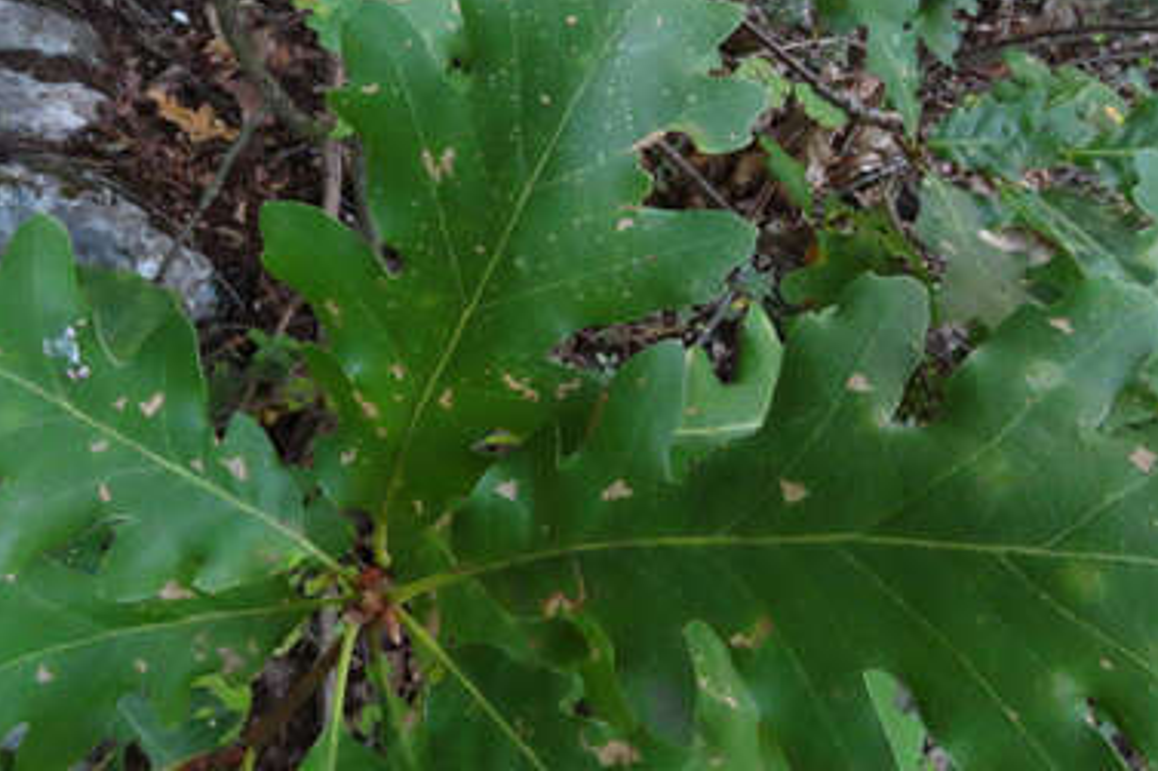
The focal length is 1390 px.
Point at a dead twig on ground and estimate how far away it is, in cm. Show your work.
Position in the image: (821, 84)
Edge pixels: (741, 26), (901, 133)
Apparent size = sqrt((901 - 741)^2 + (133 - 26)^2) = 192 px
Real size: about 9.1 cm
Distance = focal length * real size / apparent size = 1390 * 9.1 / 192 = 65.9 cm
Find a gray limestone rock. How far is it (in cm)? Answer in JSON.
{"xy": [84, 222], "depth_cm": 84.1}
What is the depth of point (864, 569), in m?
0.363
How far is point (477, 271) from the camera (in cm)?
39.6
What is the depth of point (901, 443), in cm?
36.6
